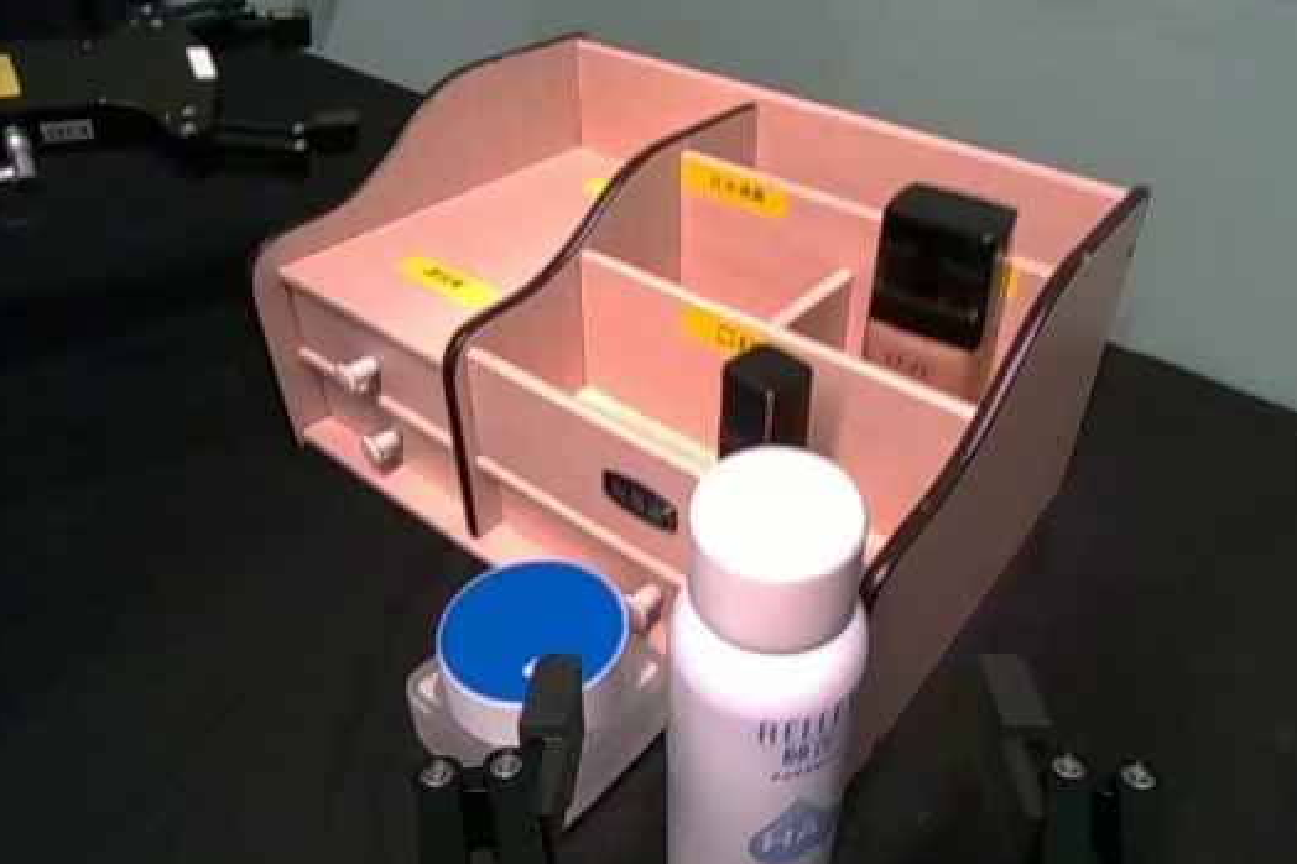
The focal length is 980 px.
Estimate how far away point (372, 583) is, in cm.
35.8
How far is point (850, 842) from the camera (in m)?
0.284
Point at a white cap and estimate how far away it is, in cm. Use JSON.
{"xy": [775, 513], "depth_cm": 19.0}
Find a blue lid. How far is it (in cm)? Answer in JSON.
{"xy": [523, 612], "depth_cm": 28.3}
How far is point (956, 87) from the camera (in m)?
0.519
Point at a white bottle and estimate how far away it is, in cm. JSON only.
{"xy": [771, 617], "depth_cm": 18.5}
